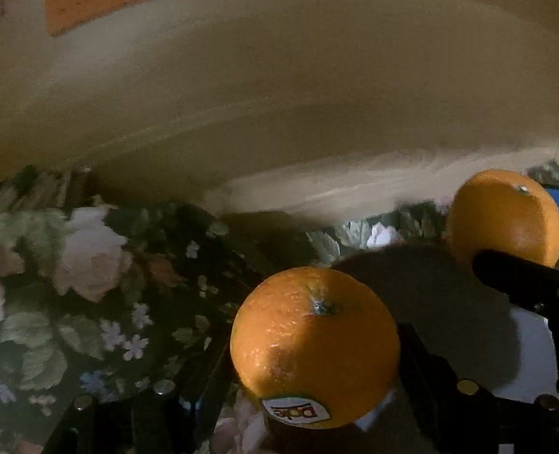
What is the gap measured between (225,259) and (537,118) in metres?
0.351

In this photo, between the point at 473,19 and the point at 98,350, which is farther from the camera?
the point at 473,19

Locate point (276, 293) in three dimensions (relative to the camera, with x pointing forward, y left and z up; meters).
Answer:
(0.094, 0.001, -0.021)

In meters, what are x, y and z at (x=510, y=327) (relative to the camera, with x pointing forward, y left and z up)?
(0.148, -0.154, -0.065)

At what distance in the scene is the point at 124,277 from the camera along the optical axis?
13.1 cm

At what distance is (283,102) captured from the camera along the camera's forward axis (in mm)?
174

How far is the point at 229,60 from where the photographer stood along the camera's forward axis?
0.485ft

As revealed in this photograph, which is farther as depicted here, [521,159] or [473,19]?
[521,159]

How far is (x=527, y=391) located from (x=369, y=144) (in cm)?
20.8

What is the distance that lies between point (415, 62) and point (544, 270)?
16.1 centimetres

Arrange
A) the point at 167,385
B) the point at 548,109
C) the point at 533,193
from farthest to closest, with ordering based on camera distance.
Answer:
the point at 548,109
the point at 533,193
the point at 167,385

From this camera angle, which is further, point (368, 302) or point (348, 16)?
point (348, 16)

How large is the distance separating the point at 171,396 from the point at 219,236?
0.104 metres

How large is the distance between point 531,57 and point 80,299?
0.379 meters

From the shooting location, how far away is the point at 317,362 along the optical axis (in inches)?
2.99

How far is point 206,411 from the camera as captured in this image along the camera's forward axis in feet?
0.231

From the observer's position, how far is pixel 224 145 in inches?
7.22

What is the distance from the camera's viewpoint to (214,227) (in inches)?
6.13

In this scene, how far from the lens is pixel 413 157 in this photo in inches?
8.99

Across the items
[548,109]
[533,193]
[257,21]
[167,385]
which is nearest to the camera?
[167,385]

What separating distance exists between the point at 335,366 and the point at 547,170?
0.391m

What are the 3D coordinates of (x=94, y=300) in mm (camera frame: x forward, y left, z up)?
(114, 85, -31)

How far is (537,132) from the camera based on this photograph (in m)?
0.240
